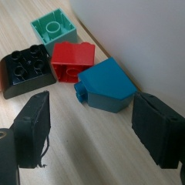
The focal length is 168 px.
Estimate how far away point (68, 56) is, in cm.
12.4
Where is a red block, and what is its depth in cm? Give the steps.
Location: (71, 61)
Endpoints: (51, 61), (93, 63)
Size in pixels = √((93 − 51)² + (63 − 61)²) = 42 px
True size ≈ 3.1 cm
Depth = focal length × true size / size in pixels = 168 × 3.1 / 42 = 12.4 cm
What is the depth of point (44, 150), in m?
0.13
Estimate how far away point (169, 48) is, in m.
0.09
